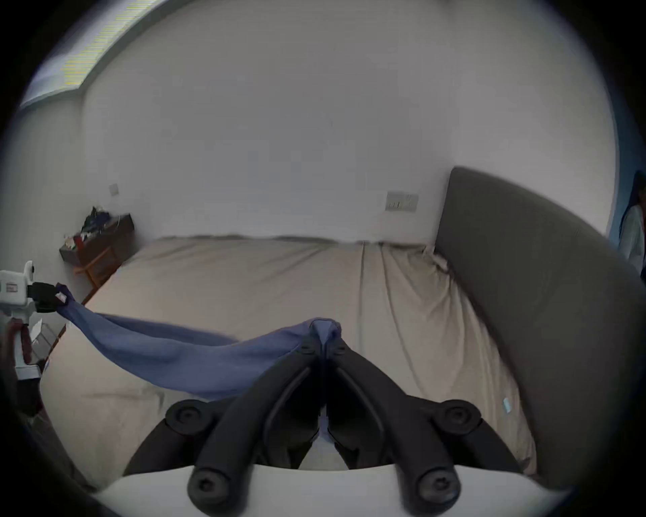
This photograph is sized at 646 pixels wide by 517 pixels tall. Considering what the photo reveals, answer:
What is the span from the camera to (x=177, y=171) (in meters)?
0.864

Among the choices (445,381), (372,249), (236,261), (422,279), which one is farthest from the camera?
(372,249)

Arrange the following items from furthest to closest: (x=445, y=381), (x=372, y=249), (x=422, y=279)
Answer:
(x=372, y=249), (x=422, y=279), (x=445, y=381)

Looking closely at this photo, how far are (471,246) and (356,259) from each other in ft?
1.768

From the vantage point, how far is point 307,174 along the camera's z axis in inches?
35.03

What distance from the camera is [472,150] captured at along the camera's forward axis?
696 millimetres

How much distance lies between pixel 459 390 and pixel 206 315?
83.0cm

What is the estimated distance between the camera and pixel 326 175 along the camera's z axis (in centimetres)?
88.7

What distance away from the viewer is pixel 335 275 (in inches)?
31.62

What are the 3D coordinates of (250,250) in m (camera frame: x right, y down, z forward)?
(-0.381, -0.047, 0.966)

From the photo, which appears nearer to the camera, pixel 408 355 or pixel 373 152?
pixel 408 355

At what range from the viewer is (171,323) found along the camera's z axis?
1.712 ft

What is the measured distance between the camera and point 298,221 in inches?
40.66

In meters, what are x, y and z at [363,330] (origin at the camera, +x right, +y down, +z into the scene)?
(0.126, 0.220, 0.561)

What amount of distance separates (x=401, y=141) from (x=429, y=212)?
16.60 inches

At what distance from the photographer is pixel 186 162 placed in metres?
0.839

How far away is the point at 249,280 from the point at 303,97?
2.842 feet

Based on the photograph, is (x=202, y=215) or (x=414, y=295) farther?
(x=202, y=215)

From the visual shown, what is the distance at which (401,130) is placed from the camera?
2.413 ft

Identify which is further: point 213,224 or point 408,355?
point 213,224

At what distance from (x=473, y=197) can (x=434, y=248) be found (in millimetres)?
404

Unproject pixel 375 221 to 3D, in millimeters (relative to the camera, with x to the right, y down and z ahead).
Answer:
(288, -202, 1005)

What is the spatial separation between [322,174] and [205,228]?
2.657 ft
